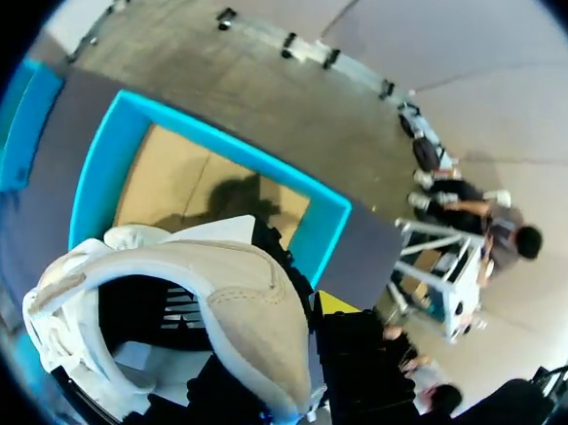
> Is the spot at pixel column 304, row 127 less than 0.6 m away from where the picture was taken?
No
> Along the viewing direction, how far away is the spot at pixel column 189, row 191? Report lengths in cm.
34.2 cm
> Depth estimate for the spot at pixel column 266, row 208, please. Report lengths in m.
0.384 m
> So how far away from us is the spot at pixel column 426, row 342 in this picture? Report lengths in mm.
1085 mm
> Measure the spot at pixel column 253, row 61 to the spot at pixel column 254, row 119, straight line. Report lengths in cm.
41.7 cm
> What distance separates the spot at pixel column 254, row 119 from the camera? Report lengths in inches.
42.8 in
